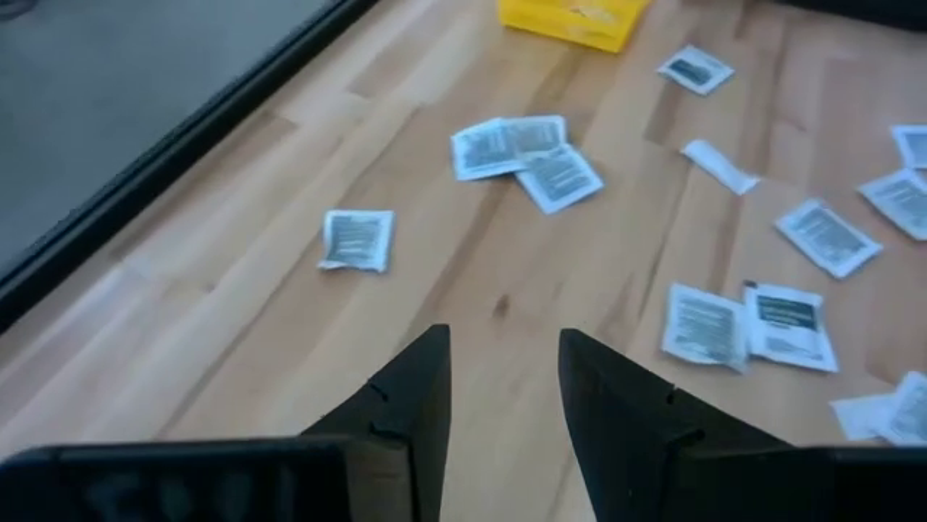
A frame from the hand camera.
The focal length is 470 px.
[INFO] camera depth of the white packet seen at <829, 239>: 33.4cm
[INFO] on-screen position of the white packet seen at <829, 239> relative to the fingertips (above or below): above
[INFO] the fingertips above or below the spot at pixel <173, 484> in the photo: above
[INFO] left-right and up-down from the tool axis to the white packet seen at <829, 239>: 24.9cm to the right / 4.2cm down
